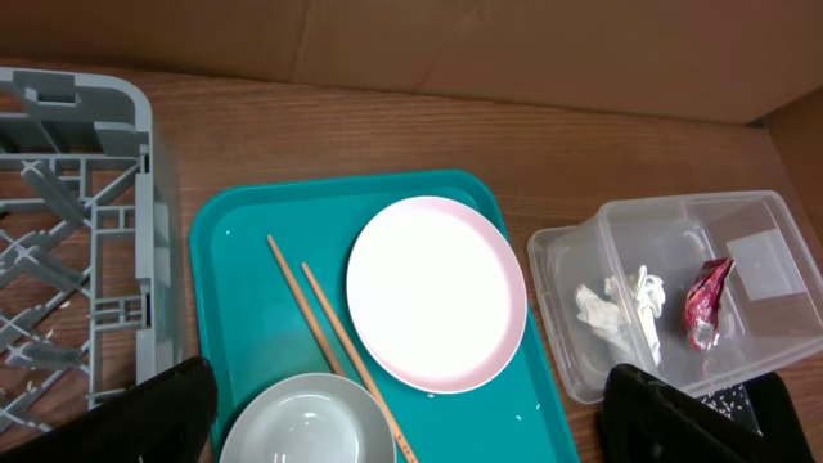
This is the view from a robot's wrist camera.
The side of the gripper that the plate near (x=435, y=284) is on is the right.
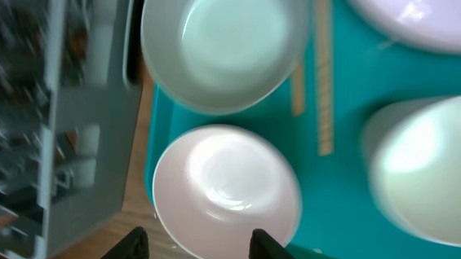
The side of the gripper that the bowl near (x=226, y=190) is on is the right.
